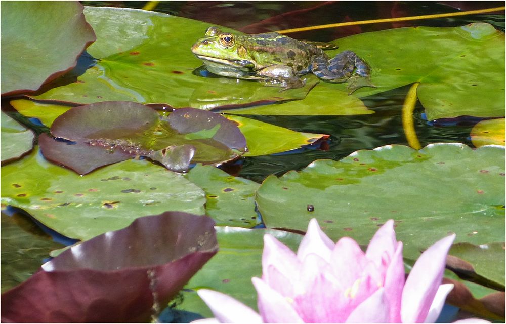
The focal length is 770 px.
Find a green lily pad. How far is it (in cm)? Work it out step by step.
Location: (248, 127)
Opposite edges: (10, 102), (326, 137)
Size in pixels = √((326 − 10)² + (137 − 102)²) = 318 px
Physical size ≈ 12.0 cm
Depth = focal length × physical size / size in pixels = 770 × 12.0 / 318 = 29.1 cm
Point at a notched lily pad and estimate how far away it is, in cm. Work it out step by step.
Location: (140, 136)
Opposite edges: (40, 136), (245, 139)
Size in pixels = √((245 − 40)² + (139 − 136)²) = 205 px
Physical size ≈ 7.4 cm
Depth = focal length × physical size / size in pixels = 770 × 7.4 / 205 = 27.8 cm
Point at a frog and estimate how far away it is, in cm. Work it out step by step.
Location: (276, 59)
Opposite edges: (191, 47), (369, 73)
Size in pixels = √((369 − 191)² + (73 − 47)²) = 180 px
Physical size ≈ 8.8 cm
Depth = focal length × physical size / size in pixels = 770 × 8.8 / 180 = 37.6 cm
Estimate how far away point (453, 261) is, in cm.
21.6
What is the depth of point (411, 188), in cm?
24.8
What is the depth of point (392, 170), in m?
0.256
